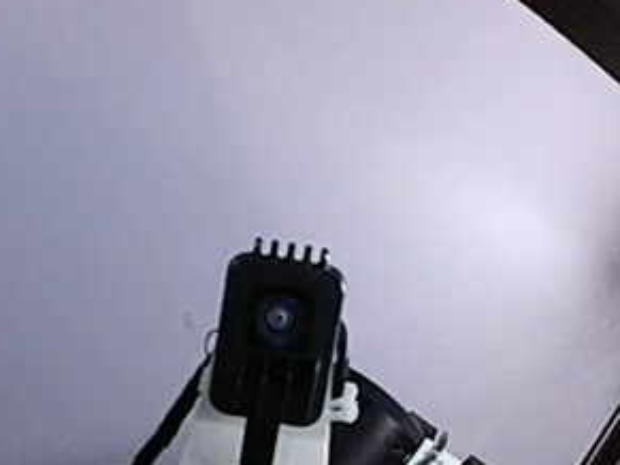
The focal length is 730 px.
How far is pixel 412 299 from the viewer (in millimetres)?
829

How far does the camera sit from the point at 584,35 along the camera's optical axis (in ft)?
9.281

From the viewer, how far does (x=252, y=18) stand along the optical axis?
0.831m

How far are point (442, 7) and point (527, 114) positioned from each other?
159 millimetres

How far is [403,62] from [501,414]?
1.383 feet

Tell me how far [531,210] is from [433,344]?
0.197m

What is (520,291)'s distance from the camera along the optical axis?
84.1 centimetres

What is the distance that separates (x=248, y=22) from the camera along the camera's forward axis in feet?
2.725

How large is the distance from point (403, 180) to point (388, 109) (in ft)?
0.269

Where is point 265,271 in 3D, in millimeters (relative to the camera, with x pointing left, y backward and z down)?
(14, -224, 12)

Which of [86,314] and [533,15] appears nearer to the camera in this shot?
[86,314]

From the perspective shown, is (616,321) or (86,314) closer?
(86,314)

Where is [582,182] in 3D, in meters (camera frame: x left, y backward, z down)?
(-0.333, -0.854, -0.065)

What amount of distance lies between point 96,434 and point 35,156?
0.331 meters

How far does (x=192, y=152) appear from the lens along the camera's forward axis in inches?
32.18

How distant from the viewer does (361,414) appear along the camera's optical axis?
301 mm

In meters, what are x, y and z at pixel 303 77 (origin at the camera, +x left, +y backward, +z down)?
(0.004, -0.832, -0.177)

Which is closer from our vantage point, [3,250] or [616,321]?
[3,250]

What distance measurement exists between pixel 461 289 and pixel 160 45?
442mm

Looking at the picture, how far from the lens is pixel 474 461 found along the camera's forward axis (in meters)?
0.521

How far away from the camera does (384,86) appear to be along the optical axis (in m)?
0.839
